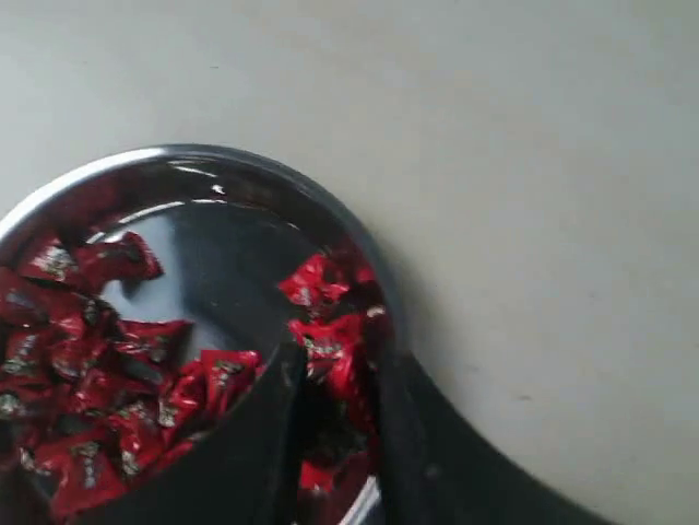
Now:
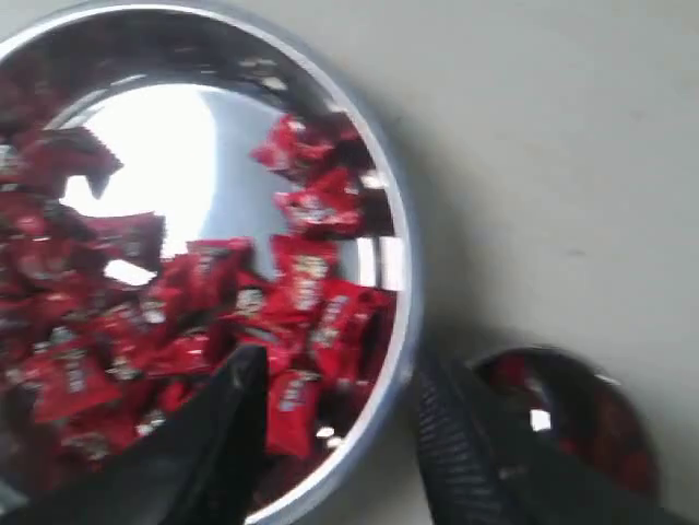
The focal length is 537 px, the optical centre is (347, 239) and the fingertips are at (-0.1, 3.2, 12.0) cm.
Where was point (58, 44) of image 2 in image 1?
[127, 172]
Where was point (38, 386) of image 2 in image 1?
[54, 478]
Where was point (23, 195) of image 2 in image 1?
[67, 294]
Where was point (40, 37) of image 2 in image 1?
[115, 168]
